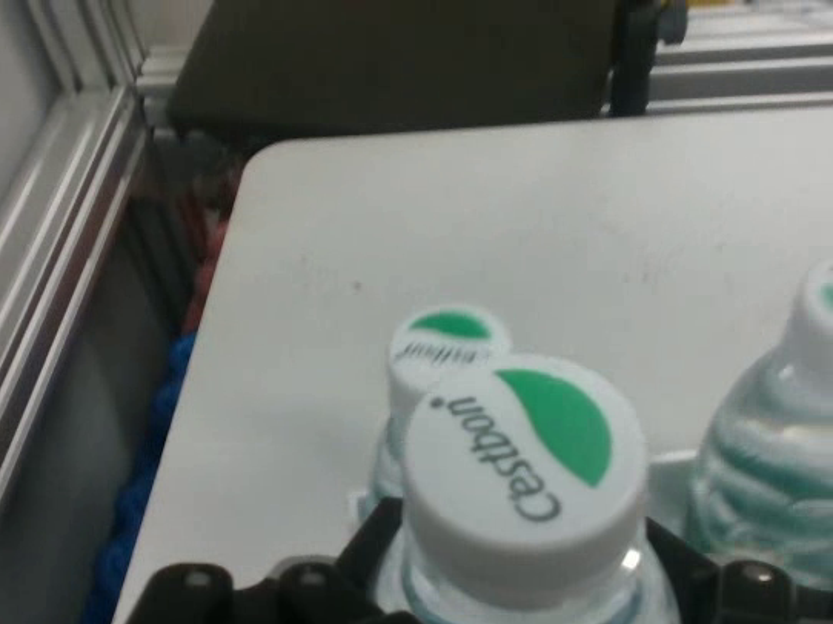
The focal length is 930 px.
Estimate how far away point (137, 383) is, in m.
0.894
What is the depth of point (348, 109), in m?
0.653
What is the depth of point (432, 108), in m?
0.637
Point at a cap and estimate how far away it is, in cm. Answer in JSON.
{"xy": [527, 464], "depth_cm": 13.7}
